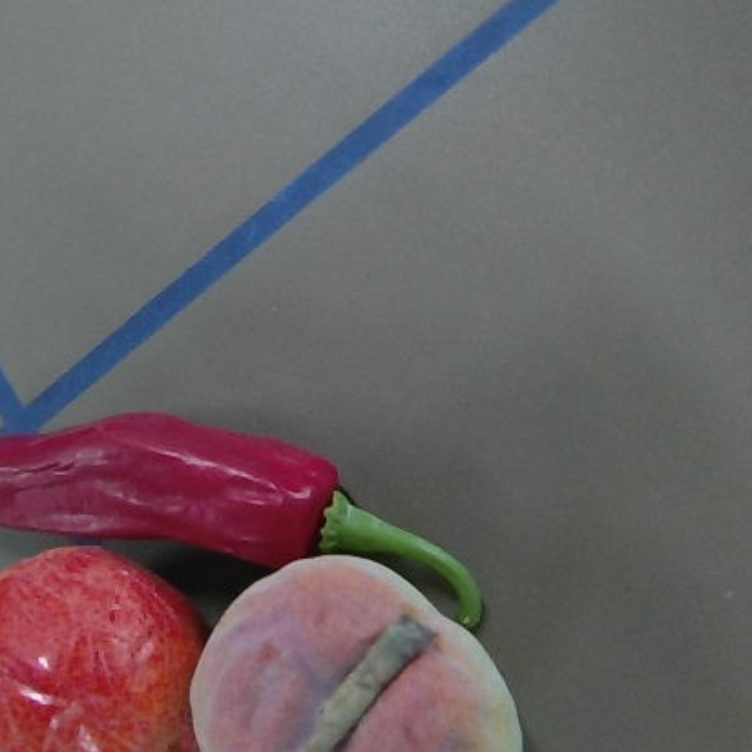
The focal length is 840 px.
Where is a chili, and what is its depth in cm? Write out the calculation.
Pixel: (146, 486)
Endpoints: (214, 549), (239, 433)
Size in the image = √((239 - 214)² + (549 - 433)²) = 119 px
Real size ≈ 3.5 cm
Depth = focal length · real size / size in the image = 840 · 3.5 / 119 = 24.7 cm
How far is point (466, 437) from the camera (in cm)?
25.2
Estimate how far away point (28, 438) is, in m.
0.280
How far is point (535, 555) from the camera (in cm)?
24.2
